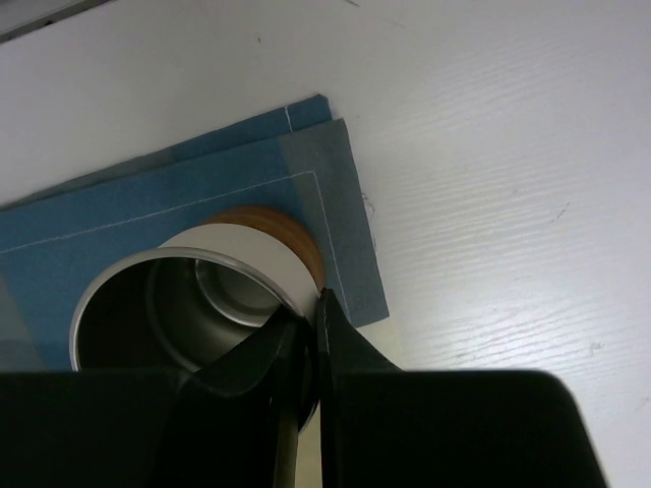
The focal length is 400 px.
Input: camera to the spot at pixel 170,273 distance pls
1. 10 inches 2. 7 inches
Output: 2
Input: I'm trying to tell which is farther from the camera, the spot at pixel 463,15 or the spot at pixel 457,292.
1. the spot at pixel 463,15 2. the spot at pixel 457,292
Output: 2
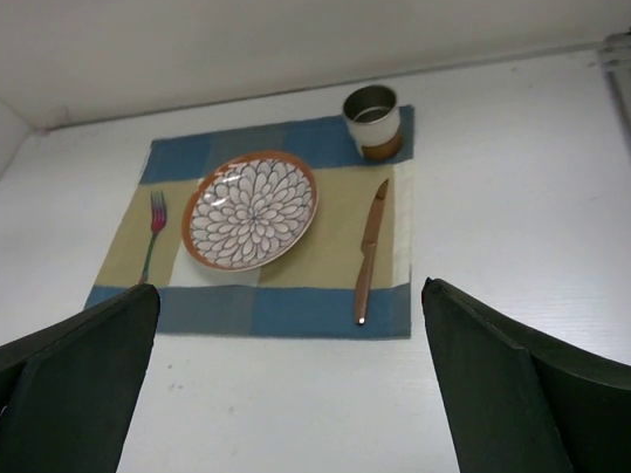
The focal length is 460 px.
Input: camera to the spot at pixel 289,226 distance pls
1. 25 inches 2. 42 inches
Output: 1
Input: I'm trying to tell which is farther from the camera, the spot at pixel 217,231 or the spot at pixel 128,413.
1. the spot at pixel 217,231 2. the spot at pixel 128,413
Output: 1
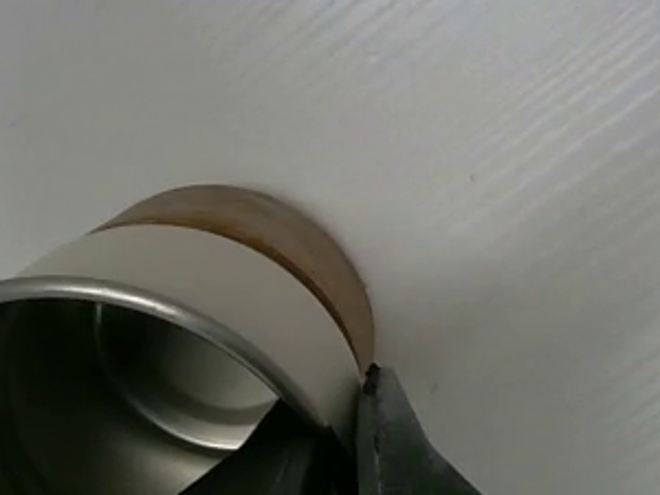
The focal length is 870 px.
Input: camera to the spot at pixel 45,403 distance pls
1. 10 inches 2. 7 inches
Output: 2
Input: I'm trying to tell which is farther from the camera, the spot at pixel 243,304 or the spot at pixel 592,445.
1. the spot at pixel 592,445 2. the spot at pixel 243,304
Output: 1
